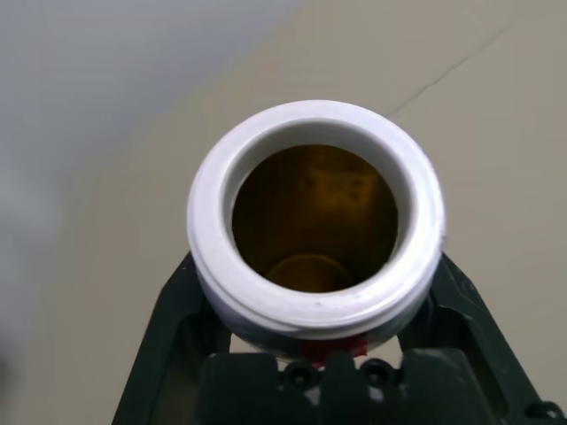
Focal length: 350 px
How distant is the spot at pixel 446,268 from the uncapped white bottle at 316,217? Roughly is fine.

roughly 4 cm

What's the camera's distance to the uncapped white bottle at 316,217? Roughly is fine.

roughly 11 cm

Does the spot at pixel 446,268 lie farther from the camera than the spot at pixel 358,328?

yes

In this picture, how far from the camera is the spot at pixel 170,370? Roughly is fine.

roughly 7 cm

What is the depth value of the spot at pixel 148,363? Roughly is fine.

roughly 7 cm

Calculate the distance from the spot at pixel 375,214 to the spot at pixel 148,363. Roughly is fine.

roughly 7 cm

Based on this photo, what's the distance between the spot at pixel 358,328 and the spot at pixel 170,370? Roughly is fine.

roughly 4 cm

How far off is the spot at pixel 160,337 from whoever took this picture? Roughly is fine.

roughly 8 cm

